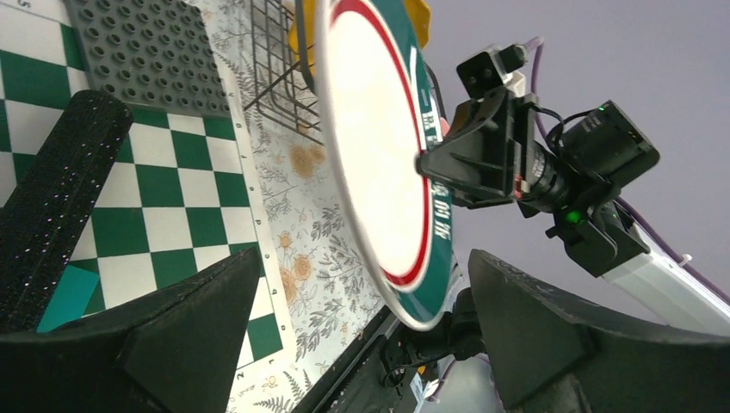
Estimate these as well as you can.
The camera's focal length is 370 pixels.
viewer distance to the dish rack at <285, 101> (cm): 49.6
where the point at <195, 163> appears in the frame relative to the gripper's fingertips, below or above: above
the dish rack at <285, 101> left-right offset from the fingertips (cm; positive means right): -10.8
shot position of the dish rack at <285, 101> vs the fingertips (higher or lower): higher
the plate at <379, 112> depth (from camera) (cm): 23.0
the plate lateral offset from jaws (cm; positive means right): +1.0
